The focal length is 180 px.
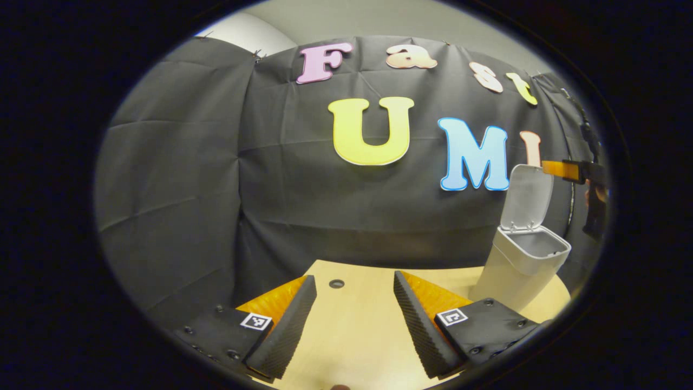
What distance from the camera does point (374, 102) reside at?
0.645 metres

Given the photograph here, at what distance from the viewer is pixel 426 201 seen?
0.657 m

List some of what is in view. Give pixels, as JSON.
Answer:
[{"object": "wooden table", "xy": [358, 336]}]

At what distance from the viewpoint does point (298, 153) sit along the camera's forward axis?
0.736 m

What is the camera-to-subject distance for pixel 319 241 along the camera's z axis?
777mm

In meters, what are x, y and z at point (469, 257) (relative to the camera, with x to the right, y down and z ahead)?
(0.603, 0.326, 0.651)

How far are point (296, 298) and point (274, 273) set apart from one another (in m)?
0.980

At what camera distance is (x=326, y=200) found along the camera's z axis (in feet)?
2.431

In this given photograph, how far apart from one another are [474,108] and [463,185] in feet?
1.442

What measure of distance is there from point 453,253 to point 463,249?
0.170 feet

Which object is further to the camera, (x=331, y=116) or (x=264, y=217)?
(x=264, y=217)

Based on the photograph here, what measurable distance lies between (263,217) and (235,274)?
1.535 feet

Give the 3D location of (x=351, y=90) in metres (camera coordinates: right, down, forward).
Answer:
(0.018, -0.560, 0.651)

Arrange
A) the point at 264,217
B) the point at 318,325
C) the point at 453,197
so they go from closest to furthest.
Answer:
the point at 318,325 → the point at 453,197 → the point at 264,217

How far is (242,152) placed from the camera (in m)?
0.788

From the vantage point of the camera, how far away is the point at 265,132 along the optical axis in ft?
2.466

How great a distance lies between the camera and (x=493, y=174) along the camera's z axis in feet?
1.855
